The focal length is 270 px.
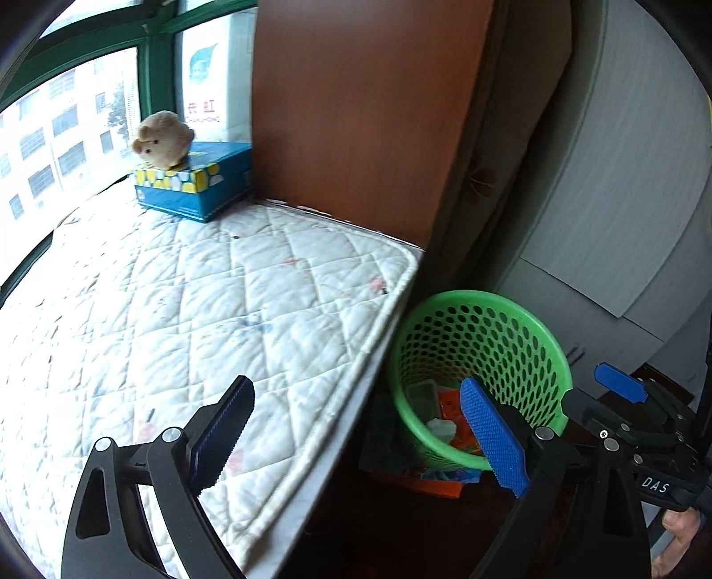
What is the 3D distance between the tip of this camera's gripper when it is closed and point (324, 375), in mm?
108

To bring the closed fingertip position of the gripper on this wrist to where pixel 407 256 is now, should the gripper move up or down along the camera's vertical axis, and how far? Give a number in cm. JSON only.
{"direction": "up", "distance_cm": 9.5}

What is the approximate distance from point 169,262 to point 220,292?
0.11 m

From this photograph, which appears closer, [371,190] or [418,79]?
[418,79]

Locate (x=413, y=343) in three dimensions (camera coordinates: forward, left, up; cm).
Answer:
(40.2, -8.6, -6.0)

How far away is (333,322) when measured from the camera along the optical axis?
269 millimetres

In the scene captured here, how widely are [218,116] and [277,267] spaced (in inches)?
31.32

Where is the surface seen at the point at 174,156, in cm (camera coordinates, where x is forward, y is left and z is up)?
(29.0, 26.1, 21.2)

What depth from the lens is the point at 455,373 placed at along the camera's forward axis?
0.51 meters

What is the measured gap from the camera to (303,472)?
17.7cm

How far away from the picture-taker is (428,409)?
0.42 metres

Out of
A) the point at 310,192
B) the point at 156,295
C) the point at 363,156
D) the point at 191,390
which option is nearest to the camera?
the point at 191,390

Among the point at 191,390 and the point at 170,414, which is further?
the point at 191,390

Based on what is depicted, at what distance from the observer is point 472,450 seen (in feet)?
1.30

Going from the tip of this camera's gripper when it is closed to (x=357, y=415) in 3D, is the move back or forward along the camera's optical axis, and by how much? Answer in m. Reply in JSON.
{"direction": "forward", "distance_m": 0.089}

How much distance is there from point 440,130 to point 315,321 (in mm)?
251

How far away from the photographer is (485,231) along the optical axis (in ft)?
2.24

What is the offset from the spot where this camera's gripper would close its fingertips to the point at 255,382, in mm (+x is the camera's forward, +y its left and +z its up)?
(89, 86, -34)

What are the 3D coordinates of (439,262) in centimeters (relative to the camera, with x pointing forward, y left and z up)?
(75.0, -24.0, 11.7)

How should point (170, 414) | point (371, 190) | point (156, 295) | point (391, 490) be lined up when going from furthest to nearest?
point (391, 490)
point (371, 190)
point (156, 295)
point (170, 414)

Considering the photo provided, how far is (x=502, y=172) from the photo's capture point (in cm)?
50.3

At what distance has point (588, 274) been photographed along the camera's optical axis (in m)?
0.46

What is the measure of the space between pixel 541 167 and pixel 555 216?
0.402ft

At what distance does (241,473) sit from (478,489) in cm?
70.4

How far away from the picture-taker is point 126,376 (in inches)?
7.74

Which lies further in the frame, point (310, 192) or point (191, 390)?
point (310, 192)

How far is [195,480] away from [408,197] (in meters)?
0.35
